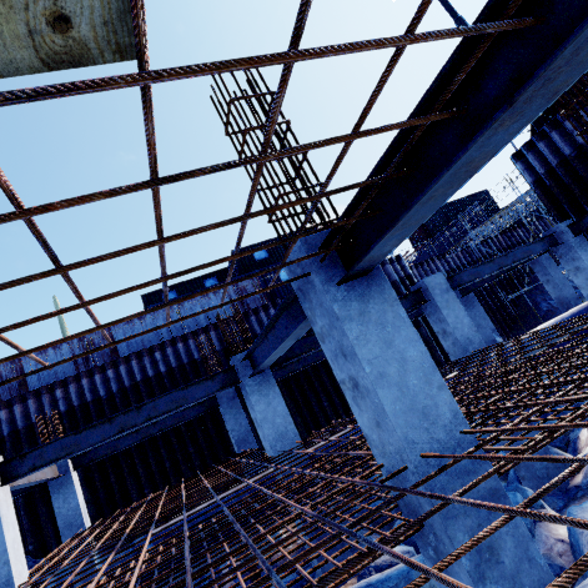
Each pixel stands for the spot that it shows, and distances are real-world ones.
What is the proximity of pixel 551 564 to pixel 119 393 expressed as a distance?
582 inches

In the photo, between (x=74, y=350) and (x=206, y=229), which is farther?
(x=74, y=350)

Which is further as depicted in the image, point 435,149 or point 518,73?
point 435,149

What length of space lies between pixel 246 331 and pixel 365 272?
5404 millimetres

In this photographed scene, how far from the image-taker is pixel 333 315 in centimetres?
343

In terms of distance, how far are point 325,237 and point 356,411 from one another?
1587mm

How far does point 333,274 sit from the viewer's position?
351 cm

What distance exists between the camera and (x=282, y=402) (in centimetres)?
799

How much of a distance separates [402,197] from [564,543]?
20.0ft

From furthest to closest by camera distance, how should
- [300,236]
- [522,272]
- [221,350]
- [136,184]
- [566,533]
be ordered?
[522,272]
[221,350]
[566,533]
[300,236]
[136,184]

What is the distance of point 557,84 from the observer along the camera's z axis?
1.67 metres

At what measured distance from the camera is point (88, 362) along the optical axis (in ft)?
60.2

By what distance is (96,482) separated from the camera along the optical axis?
48.5 ft

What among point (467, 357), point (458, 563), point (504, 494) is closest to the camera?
point (458, 563)

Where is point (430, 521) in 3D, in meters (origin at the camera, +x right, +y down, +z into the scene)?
(1.02, 1.71, 3.16)

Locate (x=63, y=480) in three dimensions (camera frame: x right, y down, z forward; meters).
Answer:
(-6.31, 5.05, 10.68)

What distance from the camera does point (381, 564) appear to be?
605 centimetres

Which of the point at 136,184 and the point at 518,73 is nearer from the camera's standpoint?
the point at 136,184

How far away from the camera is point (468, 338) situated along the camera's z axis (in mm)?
9644

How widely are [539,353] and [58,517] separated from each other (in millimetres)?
11811

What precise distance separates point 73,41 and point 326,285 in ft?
8.71

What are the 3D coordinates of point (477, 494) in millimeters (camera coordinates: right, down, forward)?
(1363, 1503, 3152)

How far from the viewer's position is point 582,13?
1477 mm
